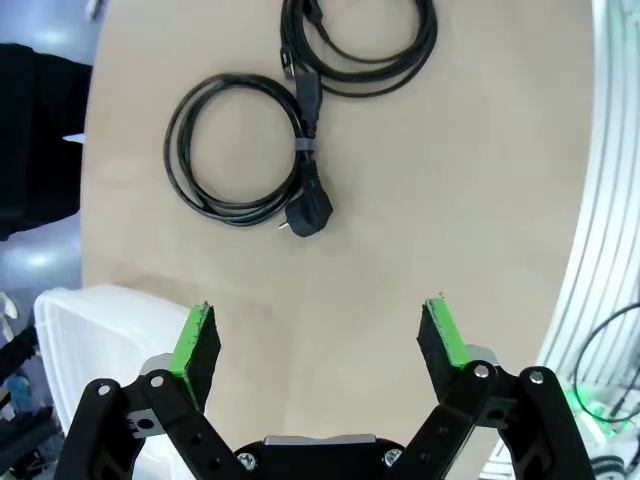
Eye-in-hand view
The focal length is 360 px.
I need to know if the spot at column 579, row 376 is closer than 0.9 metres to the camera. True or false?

true

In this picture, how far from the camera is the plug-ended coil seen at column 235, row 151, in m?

approximately 0.360 metres

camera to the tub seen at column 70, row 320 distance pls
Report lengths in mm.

approximately 389 millimetres

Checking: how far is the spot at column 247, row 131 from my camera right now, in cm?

approximately 35.3 centimetres

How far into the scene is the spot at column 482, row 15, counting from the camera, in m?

approximately 0.274 metres

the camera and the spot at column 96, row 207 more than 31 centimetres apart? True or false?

true

